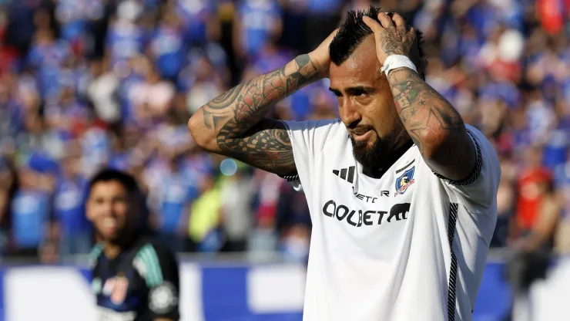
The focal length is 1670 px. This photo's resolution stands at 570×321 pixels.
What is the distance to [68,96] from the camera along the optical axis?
26.3 metres

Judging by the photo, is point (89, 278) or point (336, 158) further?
point (89, 278)

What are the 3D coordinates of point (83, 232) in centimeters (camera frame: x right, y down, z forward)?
(-256, 92, 2123)

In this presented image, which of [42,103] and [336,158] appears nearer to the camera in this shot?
[336,158]

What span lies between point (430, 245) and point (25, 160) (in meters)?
18.1

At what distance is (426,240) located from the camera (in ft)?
20.1

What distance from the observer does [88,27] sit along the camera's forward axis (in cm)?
2927

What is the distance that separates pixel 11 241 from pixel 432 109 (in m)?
16.1

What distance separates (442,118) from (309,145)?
146 centimetres

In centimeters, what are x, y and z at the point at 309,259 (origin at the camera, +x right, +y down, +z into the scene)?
(10, 40, 684)

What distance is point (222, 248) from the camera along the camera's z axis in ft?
67.1

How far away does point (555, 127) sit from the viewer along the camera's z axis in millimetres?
24578

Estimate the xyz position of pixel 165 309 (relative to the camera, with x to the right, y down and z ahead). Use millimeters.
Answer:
(-716, 892, 10055)

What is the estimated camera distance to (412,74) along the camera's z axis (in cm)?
621

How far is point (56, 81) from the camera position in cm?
2734

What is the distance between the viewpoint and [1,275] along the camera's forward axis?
17250 mm

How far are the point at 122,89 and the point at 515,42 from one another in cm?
657

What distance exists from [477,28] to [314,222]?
22745mm

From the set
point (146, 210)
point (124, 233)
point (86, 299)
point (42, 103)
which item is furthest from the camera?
point (42, 103)

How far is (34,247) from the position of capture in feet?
69.6

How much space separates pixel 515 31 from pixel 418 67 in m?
21.9

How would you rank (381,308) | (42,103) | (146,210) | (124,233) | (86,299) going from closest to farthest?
1. (381,308)
2. (124,233)
3. (86,299)
4. (146,210)
5. (42,103)

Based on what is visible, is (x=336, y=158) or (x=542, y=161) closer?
(x=336, y=158)
